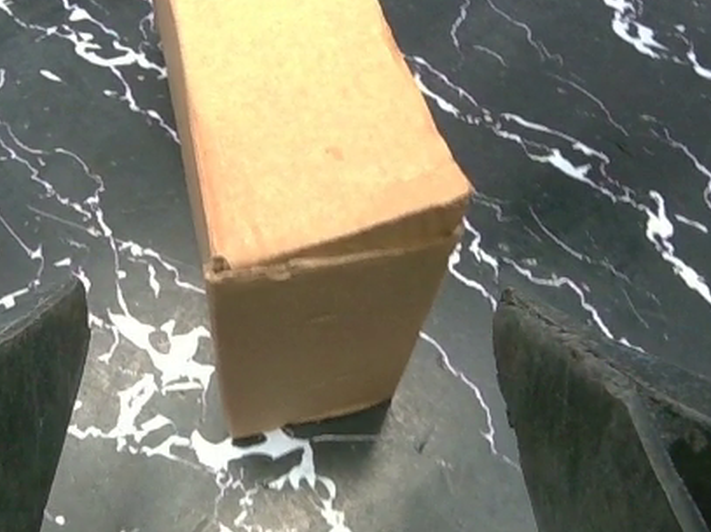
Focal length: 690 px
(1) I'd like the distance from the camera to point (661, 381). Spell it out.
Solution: ten centimetres
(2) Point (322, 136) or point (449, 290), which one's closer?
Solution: point (322, 136)
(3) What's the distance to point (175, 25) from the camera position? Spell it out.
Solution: sixteen centimetres
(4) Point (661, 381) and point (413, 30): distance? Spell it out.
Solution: twenty-four centimetres
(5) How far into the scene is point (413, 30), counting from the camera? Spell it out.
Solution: thirty centimetres
